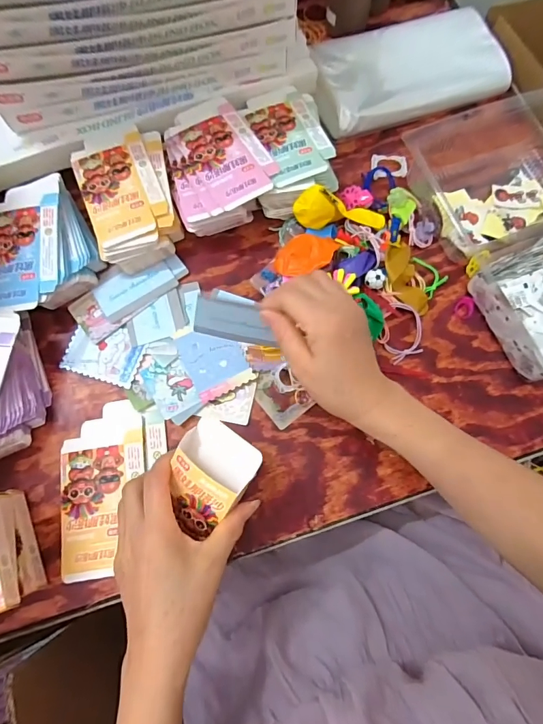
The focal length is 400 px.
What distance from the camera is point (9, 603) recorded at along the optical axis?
298mm

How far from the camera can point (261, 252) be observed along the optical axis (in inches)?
18.64

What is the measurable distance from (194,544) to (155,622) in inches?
2.19

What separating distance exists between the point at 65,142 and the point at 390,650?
2.012ft

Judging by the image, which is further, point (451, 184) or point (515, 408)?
point (451, 184)

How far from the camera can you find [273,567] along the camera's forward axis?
1.477ft

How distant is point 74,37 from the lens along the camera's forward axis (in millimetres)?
380

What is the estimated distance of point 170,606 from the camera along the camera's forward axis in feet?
0.926

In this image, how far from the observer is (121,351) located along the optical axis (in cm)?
43.1

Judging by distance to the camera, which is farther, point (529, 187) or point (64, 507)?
point (529, 187)

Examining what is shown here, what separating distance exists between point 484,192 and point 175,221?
385 millimetres

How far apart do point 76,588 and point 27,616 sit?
4.6 cm

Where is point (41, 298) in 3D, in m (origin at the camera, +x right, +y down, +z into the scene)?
(-0.242, -0.067, 0.415)

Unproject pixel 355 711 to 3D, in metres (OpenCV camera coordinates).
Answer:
(0.046, 0.193, 0.219)

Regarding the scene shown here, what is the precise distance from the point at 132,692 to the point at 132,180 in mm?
471

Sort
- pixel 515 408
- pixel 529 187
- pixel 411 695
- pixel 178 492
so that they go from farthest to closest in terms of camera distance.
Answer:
pixel 529 187 → pixel 515 408 → pixel 178 492 → pixel 411 695

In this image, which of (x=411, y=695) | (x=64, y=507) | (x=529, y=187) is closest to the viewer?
(x=411, y=695)

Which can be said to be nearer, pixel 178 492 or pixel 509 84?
pixel 178 492

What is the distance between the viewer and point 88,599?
36.6 centimetres

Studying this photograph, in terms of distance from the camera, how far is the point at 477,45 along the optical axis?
1.733ft

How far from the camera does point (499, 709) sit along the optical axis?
20.7cm

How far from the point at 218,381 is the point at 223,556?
171 millimetres

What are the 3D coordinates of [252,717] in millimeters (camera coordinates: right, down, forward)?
(-17, 309, 344)
